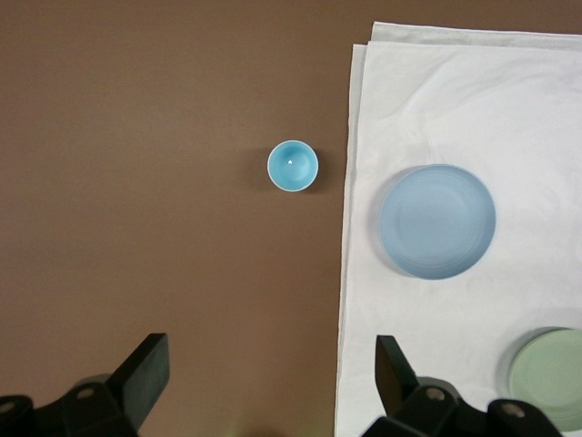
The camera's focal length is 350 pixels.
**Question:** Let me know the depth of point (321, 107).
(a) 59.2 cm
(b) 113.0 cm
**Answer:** a

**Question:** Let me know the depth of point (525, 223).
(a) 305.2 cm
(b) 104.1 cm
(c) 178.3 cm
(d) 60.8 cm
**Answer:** d

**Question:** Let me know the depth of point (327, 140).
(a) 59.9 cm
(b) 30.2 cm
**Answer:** a

